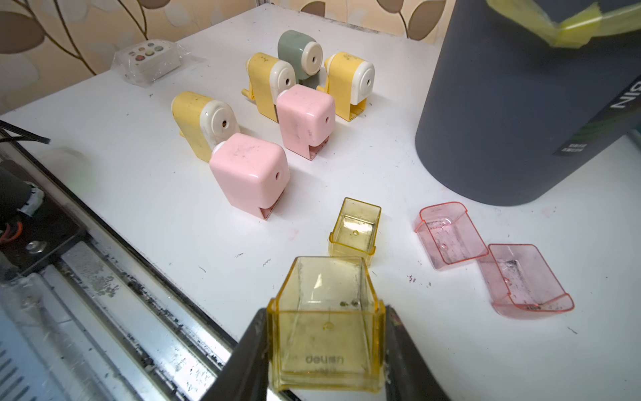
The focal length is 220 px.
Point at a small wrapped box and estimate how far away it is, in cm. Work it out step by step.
Position in the image: (149, 62)
Endpoints: (120, 76), (175, 42)
Size in the image = √((175 - 120)² + (76 - 42)²) = 65 px
Physical size ≈ 13.4 cm
Depth = focal length · physical size / size in the image = 220 · 13.4 / 65 = 45.4 cm
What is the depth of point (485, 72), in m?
0.198
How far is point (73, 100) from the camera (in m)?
0.440
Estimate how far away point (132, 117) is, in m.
0.407
